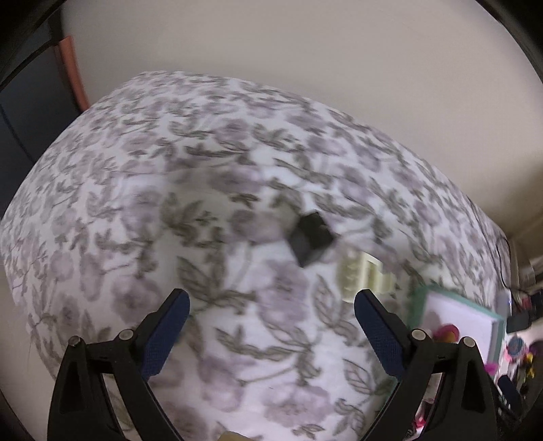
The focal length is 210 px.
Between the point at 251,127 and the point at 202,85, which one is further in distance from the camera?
the point at 202,85

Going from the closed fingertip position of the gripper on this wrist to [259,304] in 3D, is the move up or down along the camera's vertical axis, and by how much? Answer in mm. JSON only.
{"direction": "down", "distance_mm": 38}

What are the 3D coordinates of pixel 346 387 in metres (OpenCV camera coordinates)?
(0.083, 0.170, 0.171)

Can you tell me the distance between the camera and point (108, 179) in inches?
9.81

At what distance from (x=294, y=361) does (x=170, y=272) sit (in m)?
0.161

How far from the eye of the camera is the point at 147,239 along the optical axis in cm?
21.9

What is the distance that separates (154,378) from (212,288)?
0.412ft

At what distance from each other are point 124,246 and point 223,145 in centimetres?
20.4

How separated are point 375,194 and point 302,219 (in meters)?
0.157

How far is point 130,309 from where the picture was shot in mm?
182

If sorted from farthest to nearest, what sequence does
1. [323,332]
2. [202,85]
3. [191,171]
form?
[202,85] > [191,171] > [323,332]

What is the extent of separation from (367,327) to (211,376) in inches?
6.40

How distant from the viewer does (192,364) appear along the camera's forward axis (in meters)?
0.169

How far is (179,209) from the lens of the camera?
240 mm

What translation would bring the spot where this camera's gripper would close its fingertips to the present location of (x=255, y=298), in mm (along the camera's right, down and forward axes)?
(-16, 33, 77)

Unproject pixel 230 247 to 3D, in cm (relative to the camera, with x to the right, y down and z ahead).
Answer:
(-4.4, 1.5, 22.8)

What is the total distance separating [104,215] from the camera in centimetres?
22.4

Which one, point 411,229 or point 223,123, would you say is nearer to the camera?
point 411,229

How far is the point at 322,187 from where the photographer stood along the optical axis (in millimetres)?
273

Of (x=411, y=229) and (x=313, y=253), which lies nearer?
(x=313, y=253)

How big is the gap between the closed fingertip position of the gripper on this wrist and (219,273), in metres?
0.099

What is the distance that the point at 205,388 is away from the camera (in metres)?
0.159

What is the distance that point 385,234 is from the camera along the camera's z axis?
25.3 centimetres

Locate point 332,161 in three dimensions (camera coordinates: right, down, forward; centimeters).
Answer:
(9.5, -11.2, 30.1)

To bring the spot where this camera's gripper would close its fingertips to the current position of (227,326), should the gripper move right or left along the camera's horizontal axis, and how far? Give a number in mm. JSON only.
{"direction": "left", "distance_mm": 43}

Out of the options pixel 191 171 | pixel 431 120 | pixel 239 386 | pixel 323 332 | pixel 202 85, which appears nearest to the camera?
pixel 239 386

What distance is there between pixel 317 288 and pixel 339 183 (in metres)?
0.149
